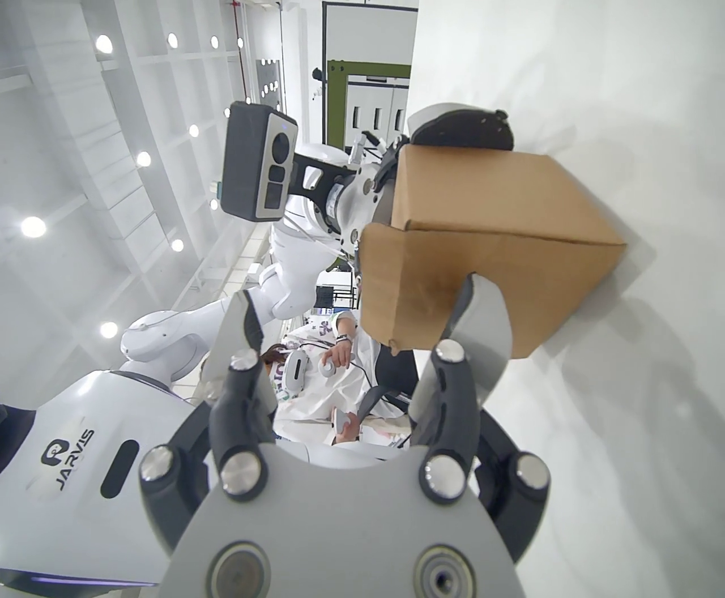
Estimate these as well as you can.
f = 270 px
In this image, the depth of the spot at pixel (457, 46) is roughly twenty-six centimetres.
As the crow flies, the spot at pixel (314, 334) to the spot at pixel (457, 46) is ninety-eight centimetres.
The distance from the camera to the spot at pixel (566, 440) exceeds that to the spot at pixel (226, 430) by six centimetres.
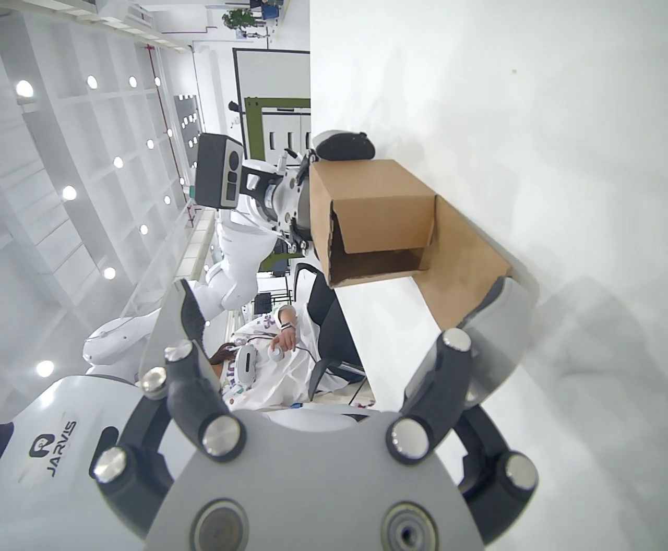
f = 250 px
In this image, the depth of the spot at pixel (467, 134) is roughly fourteen centimetres.
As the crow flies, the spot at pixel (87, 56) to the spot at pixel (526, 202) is six hundred eighty centimetres.
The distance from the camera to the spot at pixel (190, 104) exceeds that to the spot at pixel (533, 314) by five hundred seventy-nine centimetres.
